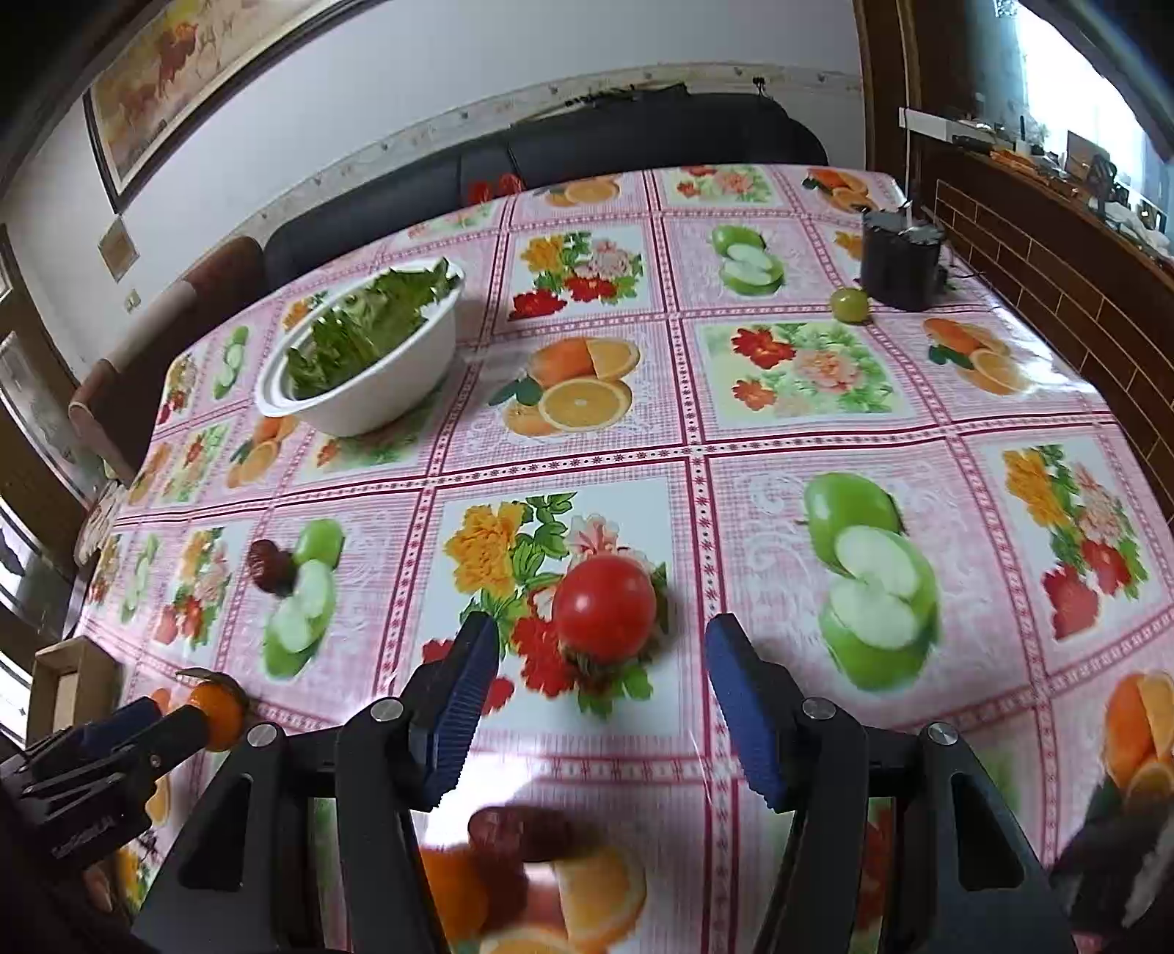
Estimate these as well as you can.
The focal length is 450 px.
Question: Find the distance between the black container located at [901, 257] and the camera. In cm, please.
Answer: 20.2 centimeters

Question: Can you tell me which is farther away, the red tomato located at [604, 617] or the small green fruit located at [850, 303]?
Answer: the small green fruit

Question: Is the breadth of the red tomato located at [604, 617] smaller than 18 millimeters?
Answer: no

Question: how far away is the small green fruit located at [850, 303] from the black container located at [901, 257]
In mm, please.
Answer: 53 millimeters

